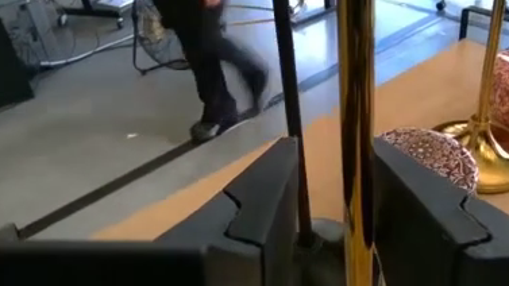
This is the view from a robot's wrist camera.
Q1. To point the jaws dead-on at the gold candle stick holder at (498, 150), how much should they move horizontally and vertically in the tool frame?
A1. right by 4.8 in, then down by 3.2 in

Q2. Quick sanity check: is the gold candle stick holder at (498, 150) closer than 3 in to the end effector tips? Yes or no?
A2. no

